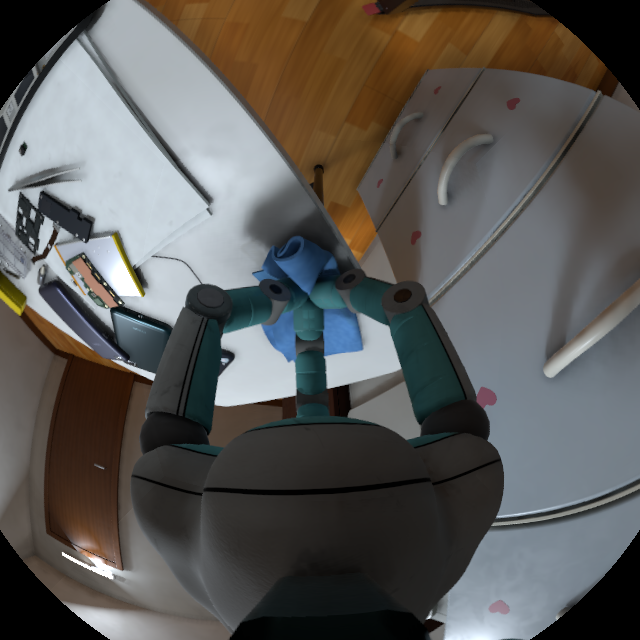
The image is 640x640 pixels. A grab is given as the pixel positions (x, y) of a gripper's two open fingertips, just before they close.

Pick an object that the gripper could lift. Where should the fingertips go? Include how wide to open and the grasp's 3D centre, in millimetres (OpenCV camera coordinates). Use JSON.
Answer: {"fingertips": [[37, 161], [45, 197]], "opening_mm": 29, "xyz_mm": [-185, -93, 46]}

